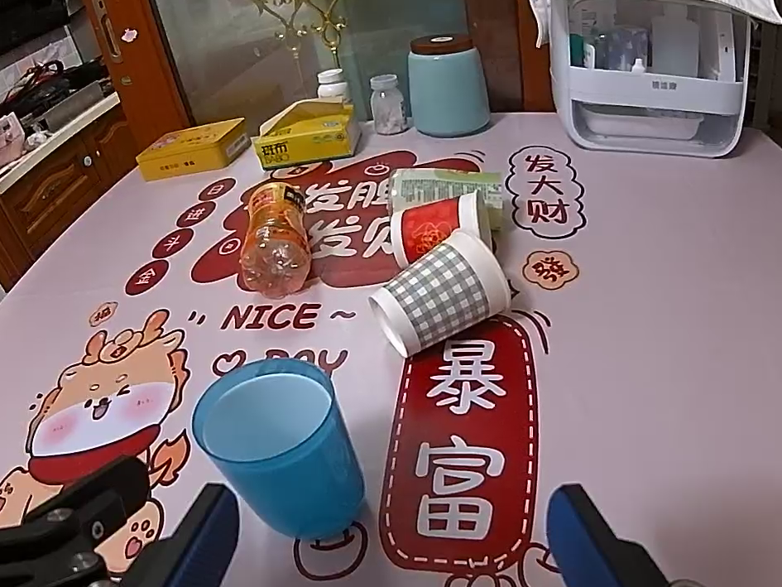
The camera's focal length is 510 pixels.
If this photo were flipped vertically, top to bottom, would the teal canister be on the right or left side of the blue plastic cup seen at [268, 422]?
right

Listing the teal canister and the blue plastic cup seen at [268, 422] by position from left to right, someone accidentally reversed the order. Which ended up last, the teal canister or the blue plastic cup seen at [268, 422]?
the blue plastic cup

Applying a synthetic depth-of-field filter focused right near the lens, which would lose less detail, the teal canister or the blue plastic cup seen at [268, 422]?
the blue plastic cup

